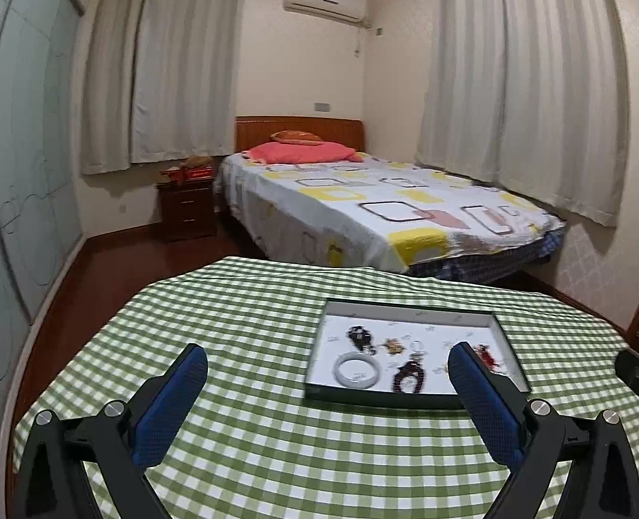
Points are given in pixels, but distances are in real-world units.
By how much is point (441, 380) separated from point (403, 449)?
0.136 m

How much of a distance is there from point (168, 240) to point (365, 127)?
7.351 ft

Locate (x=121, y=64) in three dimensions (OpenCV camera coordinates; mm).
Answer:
(-1557, -1523, 1500)

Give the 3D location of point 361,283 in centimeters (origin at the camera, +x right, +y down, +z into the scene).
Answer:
(9.3, 5.3, 64.9)

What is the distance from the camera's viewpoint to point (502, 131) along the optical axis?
1566 millimetres

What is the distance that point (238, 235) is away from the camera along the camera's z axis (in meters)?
2.227

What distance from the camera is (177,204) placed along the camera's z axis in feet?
6.559

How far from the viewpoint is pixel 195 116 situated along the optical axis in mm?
2043

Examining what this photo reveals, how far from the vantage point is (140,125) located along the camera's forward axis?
1789 mm

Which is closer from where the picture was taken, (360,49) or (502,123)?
(502,123)

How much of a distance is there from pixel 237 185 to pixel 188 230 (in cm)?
58.8

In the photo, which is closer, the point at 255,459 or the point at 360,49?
the point at 255,459

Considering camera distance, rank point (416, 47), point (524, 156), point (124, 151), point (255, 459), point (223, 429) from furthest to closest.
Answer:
point (416, 47) → point (124, 151) → point (524, 156) → point (223, 429) → point (255, 459)

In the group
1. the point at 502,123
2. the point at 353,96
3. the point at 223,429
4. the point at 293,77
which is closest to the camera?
the point at 223,429

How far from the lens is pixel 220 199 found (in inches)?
96.78

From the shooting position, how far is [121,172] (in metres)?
1.957

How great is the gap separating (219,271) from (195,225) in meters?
1.626

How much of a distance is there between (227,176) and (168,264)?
81.6cm

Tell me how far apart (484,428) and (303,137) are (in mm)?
2457

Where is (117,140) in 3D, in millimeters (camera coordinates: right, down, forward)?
(-1589, -937, 1758)

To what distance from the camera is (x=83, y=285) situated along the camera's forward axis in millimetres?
1451

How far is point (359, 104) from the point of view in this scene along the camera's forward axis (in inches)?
111.60

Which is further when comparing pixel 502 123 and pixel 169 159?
pixel 169 159
